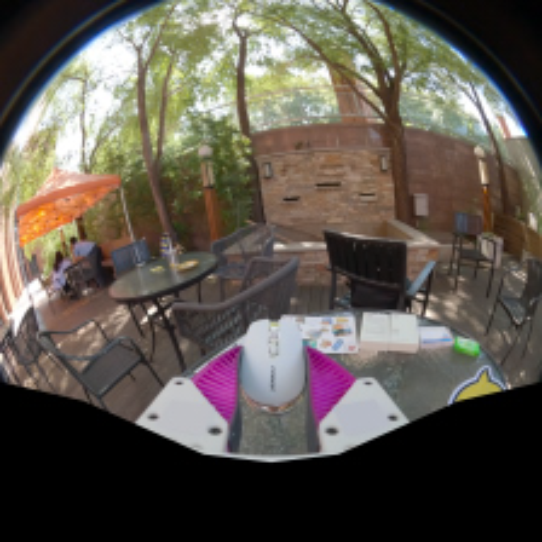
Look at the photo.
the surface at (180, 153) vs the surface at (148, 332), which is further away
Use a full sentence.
Between the surface at (148, 332) and the surface at (180, 153), the one that lies farther from the camera is the surface at (180, 153).
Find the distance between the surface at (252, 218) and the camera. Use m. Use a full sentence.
The z-distance from the camera to the surface at (252, 218) is 3.92 m.
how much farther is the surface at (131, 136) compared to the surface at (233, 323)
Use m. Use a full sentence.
The depth gap between the surface at (233, 323) and the farther surface at (131, 136) is 2.18 m.
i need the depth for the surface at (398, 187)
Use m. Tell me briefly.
The depth at the surface at (398, 187) is 3.21 m.
